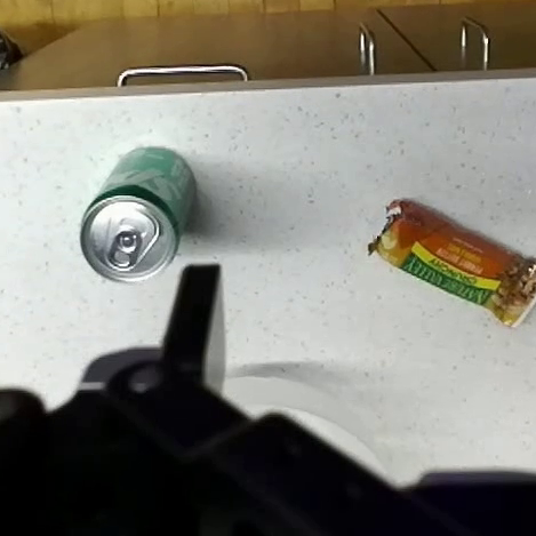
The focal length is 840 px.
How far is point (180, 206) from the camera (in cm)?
50.5
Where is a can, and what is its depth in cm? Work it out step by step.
Pixel: (138, 212)
Endpoints: (98, 194), (180, 235)
Span in pixels = √((180 − 98)² + (235 − 194)²) = 92 px
Real span ≈ 5.1 cm
Distance from the camera = focal length × real span / span in pixels = 840 × 5.1 / 92 = 46.6 cm
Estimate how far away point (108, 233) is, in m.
0.477
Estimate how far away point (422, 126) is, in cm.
56.0
